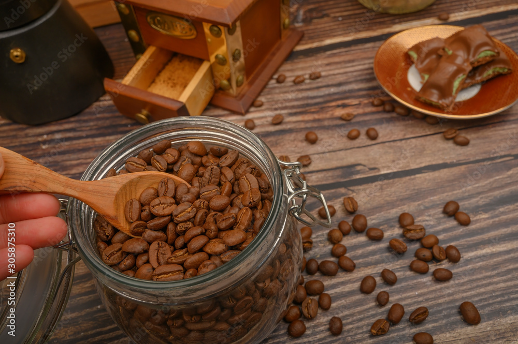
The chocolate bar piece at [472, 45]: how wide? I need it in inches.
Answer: Approximately 1.5 inches.
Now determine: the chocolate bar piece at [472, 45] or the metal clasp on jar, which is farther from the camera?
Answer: the chocolate bar piece
